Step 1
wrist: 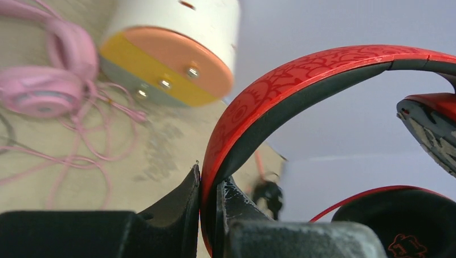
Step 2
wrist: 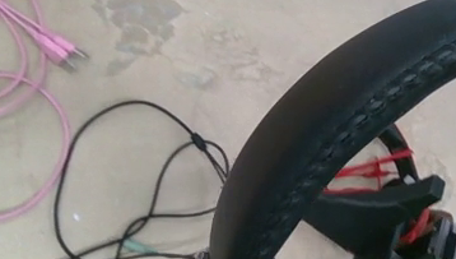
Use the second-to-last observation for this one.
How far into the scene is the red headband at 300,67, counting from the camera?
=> About 4.2 inches
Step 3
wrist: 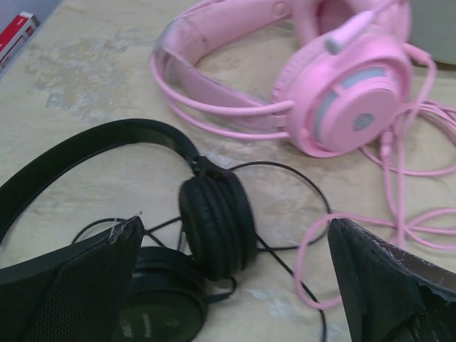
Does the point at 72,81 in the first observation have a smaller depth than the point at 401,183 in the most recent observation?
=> No
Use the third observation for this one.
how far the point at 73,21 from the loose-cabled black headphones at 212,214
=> About 11.4 inches
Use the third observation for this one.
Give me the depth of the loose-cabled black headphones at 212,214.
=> About 6.8 inches
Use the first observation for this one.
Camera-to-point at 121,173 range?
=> About 19.7 inches
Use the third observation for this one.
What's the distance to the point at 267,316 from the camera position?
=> About 8.2 inches
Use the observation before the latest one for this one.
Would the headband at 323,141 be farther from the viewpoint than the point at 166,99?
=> No
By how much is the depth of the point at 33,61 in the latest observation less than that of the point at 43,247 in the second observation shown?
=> 7.0 inches
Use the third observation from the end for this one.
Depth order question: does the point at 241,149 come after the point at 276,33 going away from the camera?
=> No
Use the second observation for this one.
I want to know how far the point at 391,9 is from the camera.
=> About 30.8 inches
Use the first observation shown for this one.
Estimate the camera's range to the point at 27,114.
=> About 14.4 inches
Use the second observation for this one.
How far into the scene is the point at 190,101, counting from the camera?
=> About 23.3 inches
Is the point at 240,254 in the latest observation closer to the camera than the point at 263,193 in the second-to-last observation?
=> No
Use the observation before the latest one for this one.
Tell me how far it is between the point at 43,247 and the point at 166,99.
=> About 7.4 inches
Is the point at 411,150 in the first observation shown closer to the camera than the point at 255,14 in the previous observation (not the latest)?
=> No
